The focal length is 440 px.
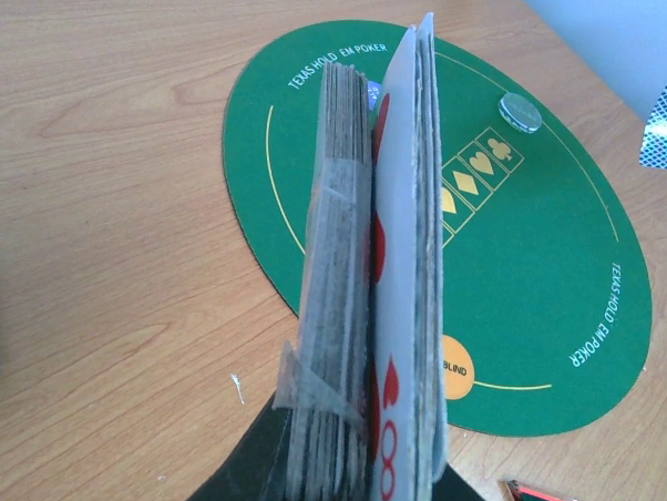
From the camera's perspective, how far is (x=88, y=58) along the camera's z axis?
346mm

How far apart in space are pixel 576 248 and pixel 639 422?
17.3 cm

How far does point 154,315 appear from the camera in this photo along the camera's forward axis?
0.881 feet

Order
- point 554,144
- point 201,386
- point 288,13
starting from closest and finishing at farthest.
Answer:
point 201,386 < point 288,13 < point 554,144

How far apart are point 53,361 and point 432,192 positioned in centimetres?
25.0

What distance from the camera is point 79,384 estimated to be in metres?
0.235

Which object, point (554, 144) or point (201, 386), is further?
point (554, 144)

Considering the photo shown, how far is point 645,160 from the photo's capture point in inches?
12.68

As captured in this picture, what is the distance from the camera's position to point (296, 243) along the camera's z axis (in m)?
0.332

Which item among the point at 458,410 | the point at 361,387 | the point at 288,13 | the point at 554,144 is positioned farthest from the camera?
the point at 554,144

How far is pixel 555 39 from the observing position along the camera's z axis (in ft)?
2.394

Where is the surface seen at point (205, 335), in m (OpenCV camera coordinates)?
(-0.082, 0.054, 0.275)

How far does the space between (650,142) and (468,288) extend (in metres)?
0.172

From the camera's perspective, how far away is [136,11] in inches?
15.43

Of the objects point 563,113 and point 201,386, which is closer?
point 201,386

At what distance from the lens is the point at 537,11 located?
31.12 inches

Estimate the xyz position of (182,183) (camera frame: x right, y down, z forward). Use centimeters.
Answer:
(-11.3, -5.0, 32.2)

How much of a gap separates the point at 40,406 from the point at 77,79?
9.69 inches

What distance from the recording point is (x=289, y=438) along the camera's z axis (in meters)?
0.067

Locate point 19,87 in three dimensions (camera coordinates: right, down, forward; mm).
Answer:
(-230, -120, 310)

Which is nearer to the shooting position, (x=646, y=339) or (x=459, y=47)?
(x=646, y=339)

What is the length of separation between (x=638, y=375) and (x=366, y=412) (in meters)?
0.442

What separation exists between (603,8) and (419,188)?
875 mm
